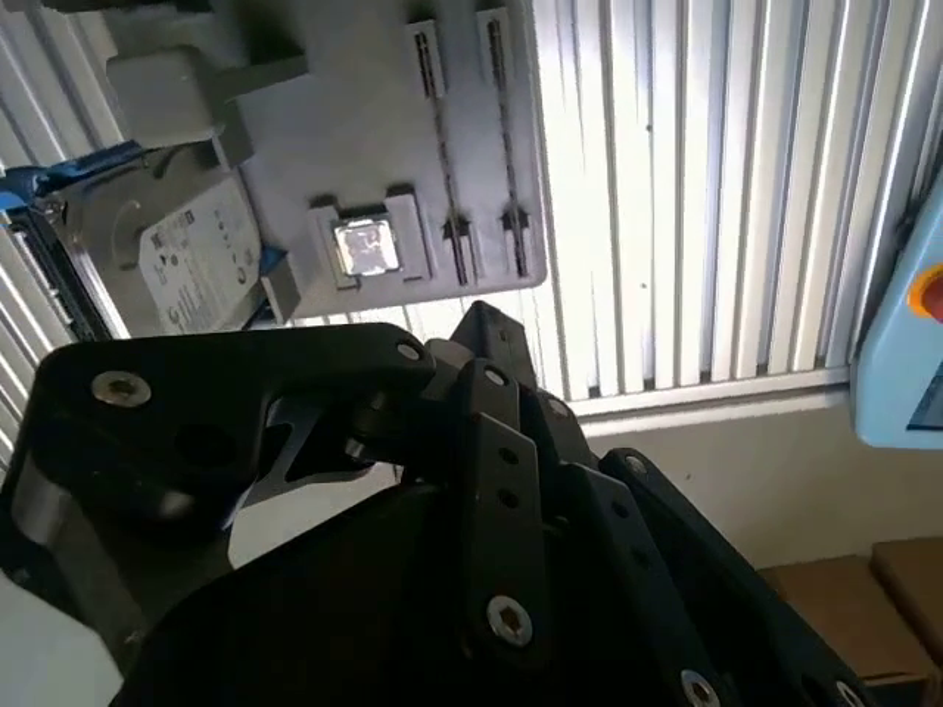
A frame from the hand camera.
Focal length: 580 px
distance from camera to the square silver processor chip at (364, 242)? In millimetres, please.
Around 348 mm
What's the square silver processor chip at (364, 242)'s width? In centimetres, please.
Around 3.4 cm
